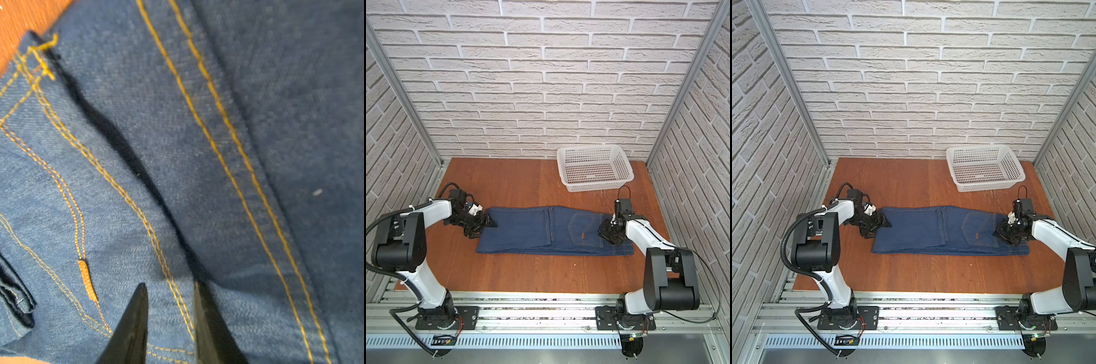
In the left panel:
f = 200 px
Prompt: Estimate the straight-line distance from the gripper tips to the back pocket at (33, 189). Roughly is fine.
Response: 10 cm

